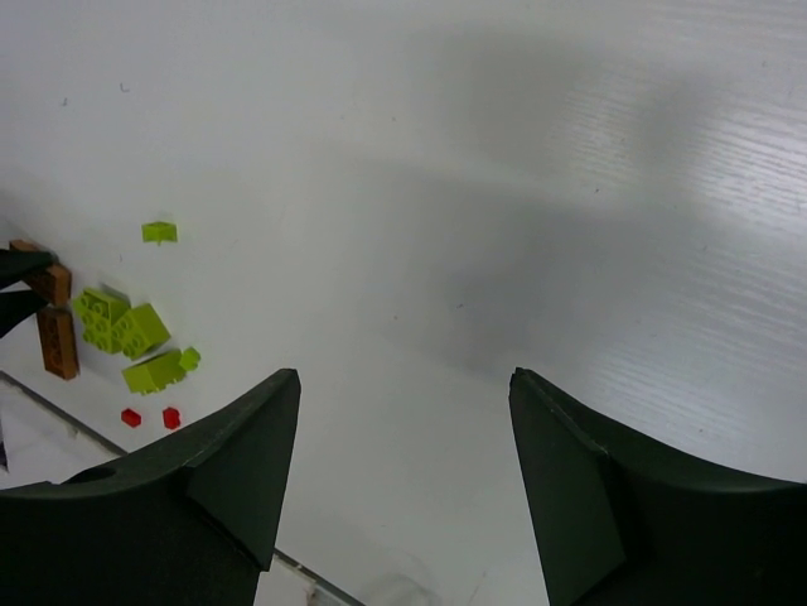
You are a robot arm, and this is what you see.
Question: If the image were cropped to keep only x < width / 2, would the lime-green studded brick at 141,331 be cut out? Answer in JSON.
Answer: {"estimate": "no"}

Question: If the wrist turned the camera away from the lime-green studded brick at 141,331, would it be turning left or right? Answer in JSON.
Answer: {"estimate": "right"}

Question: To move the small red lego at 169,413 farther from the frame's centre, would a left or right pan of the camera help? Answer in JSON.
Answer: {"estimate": "right"}

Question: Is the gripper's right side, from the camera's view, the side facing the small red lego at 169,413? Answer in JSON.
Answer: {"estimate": "no"}

